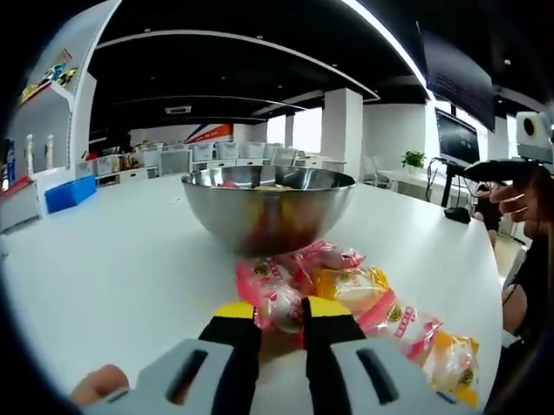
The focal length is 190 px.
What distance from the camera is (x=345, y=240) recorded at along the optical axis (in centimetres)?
24.3

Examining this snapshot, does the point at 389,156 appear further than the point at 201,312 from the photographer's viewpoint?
Yes

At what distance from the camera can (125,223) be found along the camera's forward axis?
0.859ft

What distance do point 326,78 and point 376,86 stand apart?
4.142 feet

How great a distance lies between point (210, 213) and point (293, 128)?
6.255m

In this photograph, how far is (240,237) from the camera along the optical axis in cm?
15.1

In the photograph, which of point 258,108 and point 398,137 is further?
point 258,108

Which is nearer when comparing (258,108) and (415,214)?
(415,214)

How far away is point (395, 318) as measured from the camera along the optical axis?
0.087 m

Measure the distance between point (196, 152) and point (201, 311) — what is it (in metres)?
2.282

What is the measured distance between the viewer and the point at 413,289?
131 mm

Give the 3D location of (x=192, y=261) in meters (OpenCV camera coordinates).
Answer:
(-0.094, 0.059, 0.181)

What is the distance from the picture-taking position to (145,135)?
19.359ft

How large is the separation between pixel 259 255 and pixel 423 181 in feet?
6.726

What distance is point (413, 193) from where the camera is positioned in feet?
7.228

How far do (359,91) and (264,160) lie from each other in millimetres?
3339

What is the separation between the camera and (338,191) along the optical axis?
13.9cm

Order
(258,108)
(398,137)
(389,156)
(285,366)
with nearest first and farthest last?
1. (285,366)
2. (398,137)
3. (389,156)
4. (258,108)

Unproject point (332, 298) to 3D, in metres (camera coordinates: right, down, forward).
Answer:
(0.042, 0.069, 0.122)

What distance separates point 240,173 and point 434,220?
441 mm

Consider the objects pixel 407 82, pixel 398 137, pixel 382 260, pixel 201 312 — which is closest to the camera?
pixel 201 312

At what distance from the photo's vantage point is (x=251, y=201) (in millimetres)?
124

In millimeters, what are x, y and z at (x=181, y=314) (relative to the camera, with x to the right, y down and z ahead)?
(-75, 82, 112)
